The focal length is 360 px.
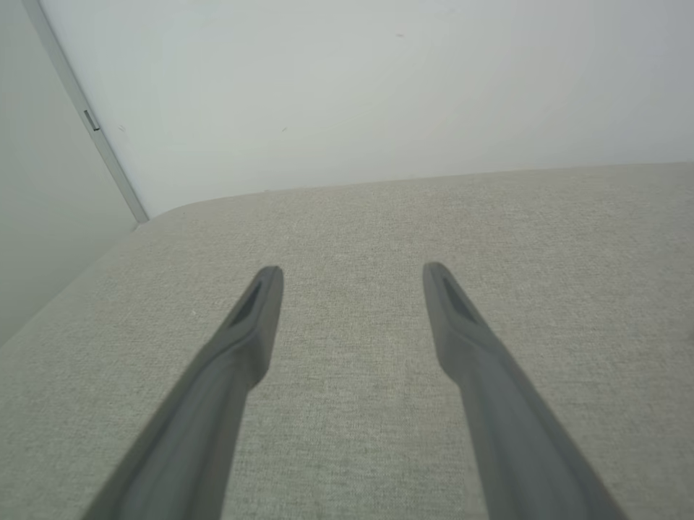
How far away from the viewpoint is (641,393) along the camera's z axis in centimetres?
17.4

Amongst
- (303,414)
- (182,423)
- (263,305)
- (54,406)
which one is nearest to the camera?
(182,423)

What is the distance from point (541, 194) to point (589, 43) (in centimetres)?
30.7

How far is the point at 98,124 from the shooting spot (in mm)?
678

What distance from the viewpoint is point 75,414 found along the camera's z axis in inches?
9.21

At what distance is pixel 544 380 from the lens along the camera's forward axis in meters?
0.19

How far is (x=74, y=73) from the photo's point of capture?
2.051 ft

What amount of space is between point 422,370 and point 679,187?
0.35 metres

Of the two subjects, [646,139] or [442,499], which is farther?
[646,139]

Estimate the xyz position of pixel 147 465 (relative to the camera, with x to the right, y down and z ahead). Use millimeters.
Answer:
(-32, 33, 58)

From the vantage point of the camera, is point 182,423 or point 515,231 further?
point 515,231

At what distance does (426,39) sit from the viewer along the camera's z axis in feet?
1.66

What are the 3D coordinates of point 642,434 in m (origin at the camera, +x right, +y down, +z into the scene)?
(0.144, 0.086, 0.161)

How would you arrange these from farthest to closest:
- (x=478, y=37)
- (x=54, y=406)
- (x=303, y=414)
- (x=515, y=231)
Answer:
(x=478, y=37) → (x=515, y=231) → (x=54, y=406) → (x=303, y=414)

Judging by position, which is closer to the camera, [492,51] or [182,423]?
[182,423]

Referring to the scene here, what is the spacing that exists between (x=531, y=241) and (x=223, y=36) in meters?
0.55

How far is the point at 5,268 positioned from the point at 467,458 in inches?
26.14

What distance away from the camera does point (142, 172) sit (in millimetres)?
735

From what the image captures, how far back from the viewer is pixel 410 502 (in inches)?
6.36

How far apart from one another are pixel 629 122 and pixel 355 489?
0.66 meters

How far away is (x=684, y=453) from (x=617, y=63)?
22.04 inches

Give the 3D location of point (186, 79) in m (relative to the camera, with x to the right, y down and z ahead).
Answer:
(-0.270, -0.307, 0.602)

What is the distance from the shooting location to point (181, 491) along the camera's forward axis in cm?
5.8
